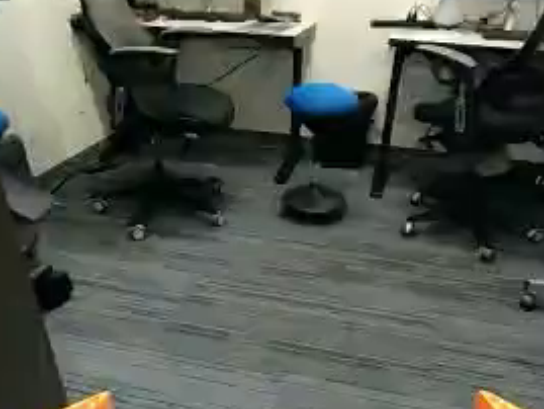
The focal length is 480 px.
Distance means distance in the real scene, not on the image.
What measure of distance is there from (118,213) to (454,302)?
1.601m

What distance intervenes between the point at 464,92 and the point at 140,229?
4.803 feet

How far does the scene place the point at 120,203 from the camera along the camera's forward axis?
2.512m

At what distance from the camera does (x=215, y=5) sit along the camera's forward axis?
10.074 feet

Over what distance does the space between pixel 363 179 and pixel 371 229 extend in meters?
0.649

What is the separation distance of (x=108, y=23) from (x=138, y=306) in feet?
3.715

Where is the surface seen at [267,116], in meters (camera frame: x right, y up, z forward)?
(-0.032, 0.552, 3.321)

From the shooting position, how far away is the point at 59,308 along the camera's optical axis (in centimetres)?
170.6

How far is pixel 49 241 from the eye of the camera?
2.132m

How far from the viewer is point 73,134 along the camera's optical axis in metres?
2.910

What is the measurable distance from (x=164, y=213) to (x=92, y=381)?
1137 mm

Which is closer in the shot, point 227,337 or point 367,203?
point 227,337

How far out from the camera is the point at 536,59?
1.898 meters

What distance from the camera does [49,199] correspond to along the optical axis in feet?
7.911

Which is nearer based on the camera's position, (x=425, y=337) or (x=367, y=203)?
(x=425, y=337)

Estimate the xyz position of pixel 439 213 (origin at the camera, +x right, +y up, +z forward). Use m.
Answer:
(0.822, -0.052, 2.410)

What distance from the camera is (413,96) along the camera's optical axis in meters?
3.051

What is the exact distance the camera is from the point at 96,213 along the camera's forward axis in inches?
94.46

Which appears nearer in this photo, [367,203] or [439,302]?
[439,302]

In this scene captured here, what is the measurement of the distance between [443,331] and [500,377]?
0.254 meters

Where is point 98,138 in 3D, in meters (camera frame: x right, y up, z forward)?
(-1.082, 0.388, 3.138)
